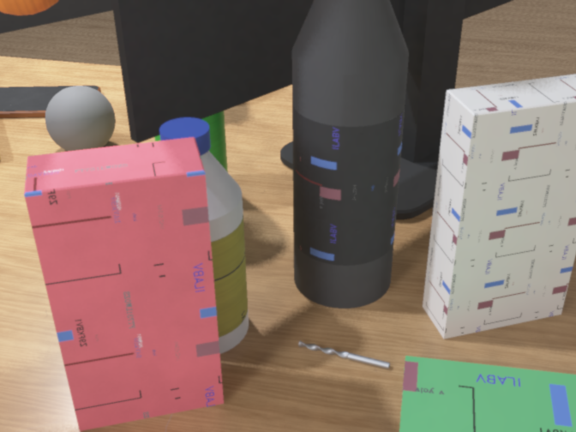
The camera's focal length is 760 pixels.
What's the z-distance of the box at column 129, row 277 from the camera?
a) 420 millimeters
b) 903 millimeters
-> a)
I'd like the distance from the camera to the point at column 472, row 82.
a) 4190 millimeters
b) 1486 millimeters
c) 2495 millimeters
-> c)
What's the as-the-crow-flies distance from the ball at column 80, row 118 to the point at column 341, row 66?
a) 350 millimeters
b) 600 millimeters
-> a)
Compared with the point at column 93, row 226, is the ball at column 80, row 118 closer to the camera?
a) No
b) Yes
-> a)
Estimate how far from the lens the point at column 539, row 80 is.
a) 482 millimeters
b) 691 millimeters
-> a)
Ranking the point at column 263, row 134 and the point at column 341, row 66 by distance from the camera, which comes out farther?
a) the point at column 341, row 66
b) the point at column 263, row 134
-> b)
How far is the box at column 129, row 277 from the point at column 539, row 80?
a) 477 millimeters
b) 282 millimeters
-> b)
which of the point at column 417, row 184 and the point at column 553, row 159 does the camera see from farther away
a) the point at column 417, row 184
b) the point at column 553, row 159
-> a)
